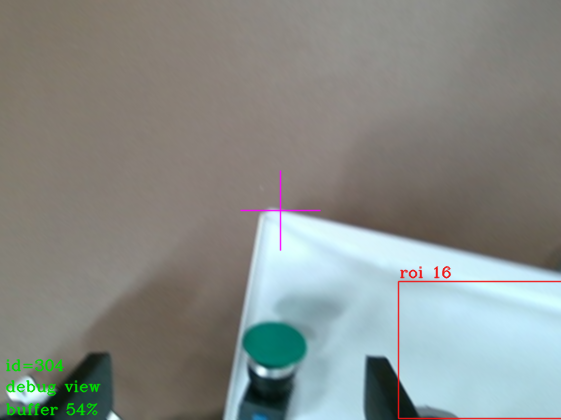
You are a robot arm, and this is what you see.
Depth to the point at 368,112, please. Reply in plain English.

The point at 368,112 is at a depth of 316 mm.

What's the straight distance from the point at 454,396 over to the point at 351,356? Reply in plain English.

The straight-line distance between the point at 454,396 and the point at 351,356 is 67 mm.

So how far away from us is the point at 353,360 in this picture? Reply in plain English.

From the viewpoint of this photo, the point at 353,360 is 282 mm away.

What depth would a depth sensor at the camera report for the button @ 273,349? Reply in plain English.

The button @ 273,349 has a depth from the camera of 259 mm.

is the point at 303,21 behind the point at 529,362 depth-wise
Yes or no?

Yes.

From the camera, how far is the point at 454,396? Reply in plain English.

In camera coordinates, the point at 454,396 has a depth of 271 mm.

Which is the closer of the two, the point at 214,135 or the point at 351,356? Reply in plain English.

When the point at 214,135 and the point at 351,356 are compared by distance to the camera, the closer is the point at 351,356.

